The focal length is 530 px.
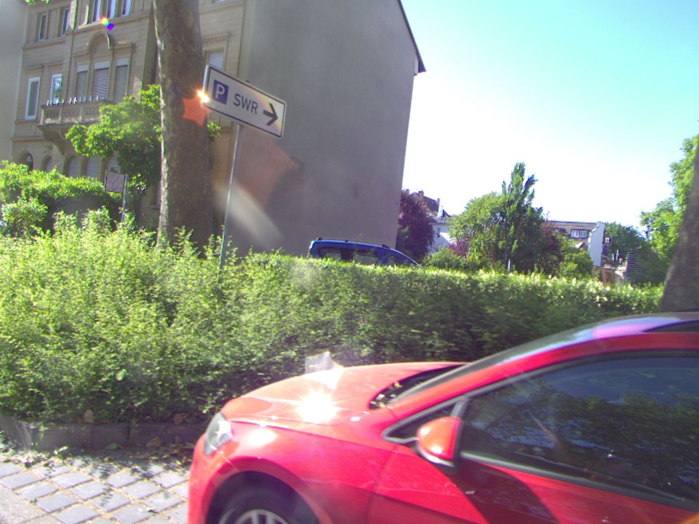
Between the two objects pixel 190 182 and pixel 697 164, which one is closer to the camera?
pixel 697 164

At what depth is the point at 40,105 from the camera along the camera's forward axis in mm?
25639

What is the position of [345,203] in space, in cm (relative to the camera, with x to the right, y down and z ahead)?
(-18, -254, 2431)

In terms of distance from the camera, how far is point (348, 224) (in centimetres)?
2476

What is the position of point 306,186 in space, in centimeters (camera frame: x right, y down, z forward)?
(-173, -294, 2188)

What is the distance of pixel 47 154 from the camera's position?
2469cm

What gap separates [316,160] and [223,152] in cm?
461

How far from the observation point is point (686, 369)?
1483 millimetres

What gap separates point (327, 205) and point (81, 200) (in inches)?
370

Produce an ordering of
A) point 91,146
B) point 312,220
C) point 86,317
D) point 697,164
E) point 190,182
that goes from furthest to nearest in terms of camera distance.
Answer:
point 312,220, point 91,146, point 190,182, point 86,317, point 697,164

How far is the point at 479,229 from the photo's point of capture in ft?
137

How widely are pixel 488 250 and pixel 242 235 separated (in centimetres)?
3434

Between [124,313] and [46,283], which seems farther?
[46,283]

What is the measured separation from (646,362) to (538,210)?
40.4m

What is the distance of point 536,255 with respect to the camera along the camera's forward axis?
128 ft

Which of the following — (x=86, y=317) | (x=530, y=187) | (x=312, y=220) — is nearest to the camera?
(x=86, y=317)

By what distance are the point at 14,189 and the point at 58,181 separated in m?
1.44

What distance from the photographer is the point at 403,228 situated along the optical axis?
5234cm

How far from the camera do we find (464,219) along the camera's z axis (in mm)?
43769

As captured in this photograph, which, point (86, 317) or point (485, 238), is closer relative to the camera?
point (86, 317)

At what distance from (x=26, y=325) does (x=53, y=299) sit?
46cm

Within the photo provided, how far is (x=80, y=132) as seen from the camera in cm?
1790

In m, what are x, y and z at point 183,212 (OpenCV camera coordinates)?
(-2.15, -0.61, 7.03)
